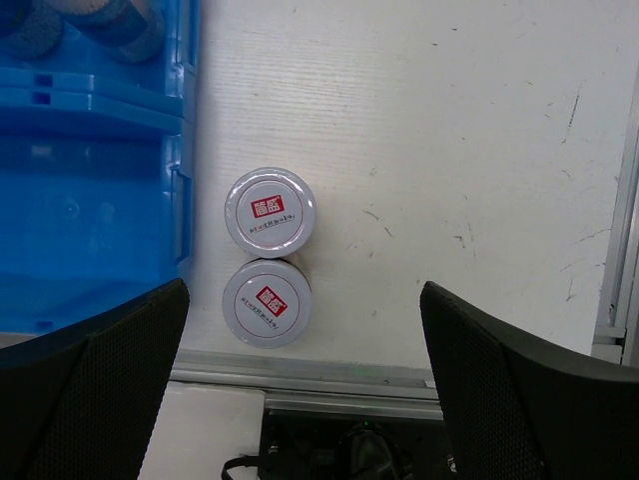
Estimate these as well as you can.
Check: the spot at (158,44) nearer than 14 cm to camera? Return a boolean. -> false
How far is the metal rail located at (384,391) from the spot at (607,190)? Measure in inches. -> Somewhere around 11.2 in.
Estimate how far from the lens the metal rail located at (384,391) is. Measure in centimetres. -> 38.1 cm from the camera.
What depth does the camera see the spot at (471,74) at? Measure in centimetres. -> 34.9 cm.
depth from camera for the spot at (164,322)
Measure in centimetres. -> I'd estimate 12.6 cm.
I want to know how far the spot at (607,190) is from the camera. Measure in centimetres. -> Somewhere near 36.3 cm.
